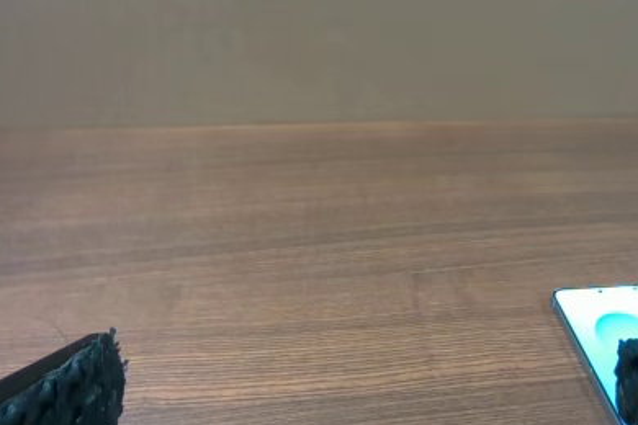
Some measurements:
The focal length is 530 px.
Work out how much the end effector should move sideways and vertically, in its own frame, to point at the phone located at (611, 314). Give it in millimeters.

It's 150 millimeters to the right and 159 millimeters down in the gripper's frame.

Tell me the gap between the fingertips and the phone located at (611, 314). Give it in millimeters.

It's 296 millimeters.

